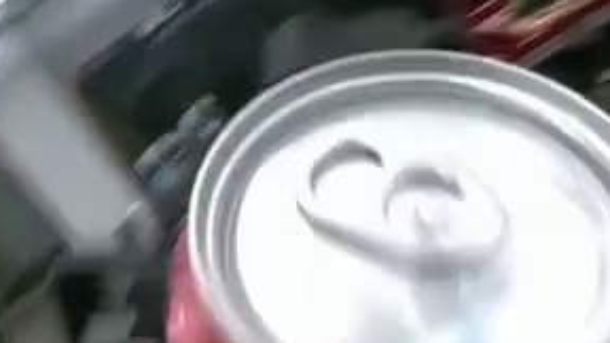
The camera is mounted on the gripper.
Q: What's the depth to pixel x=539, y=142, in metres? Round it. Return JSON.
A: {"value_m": 0.09}
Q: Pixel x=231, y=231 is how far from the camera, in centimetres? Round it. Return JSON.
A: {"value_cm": 8}
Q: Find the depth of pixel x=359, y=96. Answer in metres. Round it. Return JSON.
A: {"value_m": 0.09}
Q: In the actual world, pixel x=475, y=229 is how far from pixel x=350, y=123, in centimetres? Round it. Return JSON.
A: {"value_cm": 2}
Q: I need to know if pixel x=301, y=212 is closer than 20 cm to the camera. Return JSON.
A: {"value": true}
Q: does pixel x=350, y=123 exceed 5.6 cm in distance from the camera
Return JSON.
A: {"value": true}
